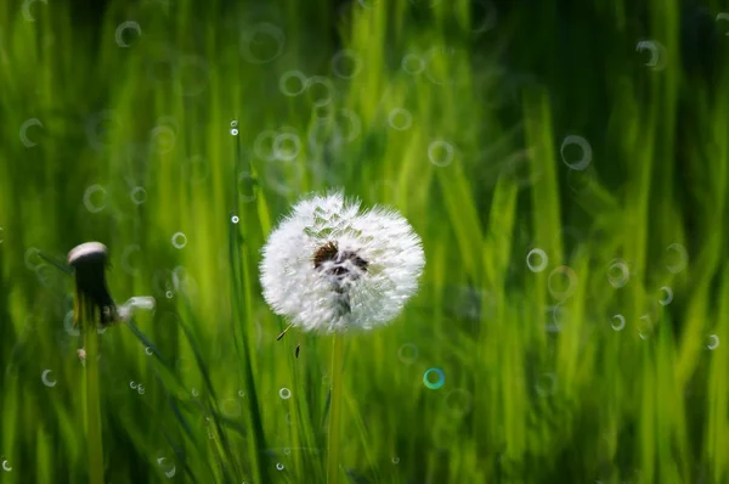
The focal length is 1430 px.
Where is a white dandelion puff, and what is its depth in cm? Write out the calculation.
Pixel: (340, 265)
Edges: (261, 271), (424, 257)
Apparent size = sqrt((424 - 261)**2 + (271 - 257)**2) = 164 px
Actual size ~ 4.5 cm
Distance from the camera = focal length * actual size / apparent size = 1430 * 4.5 / 164 = 39.2 cm
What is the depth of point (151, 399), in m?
0.476
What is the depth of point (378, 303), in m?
0.384
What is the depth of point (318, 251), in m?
0.398
